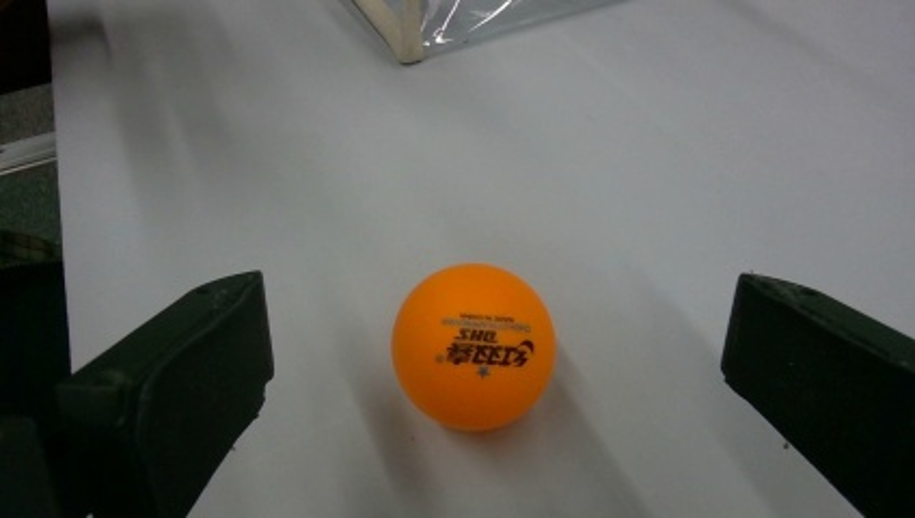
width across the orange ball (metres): 0.036
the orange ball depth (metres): 0.096
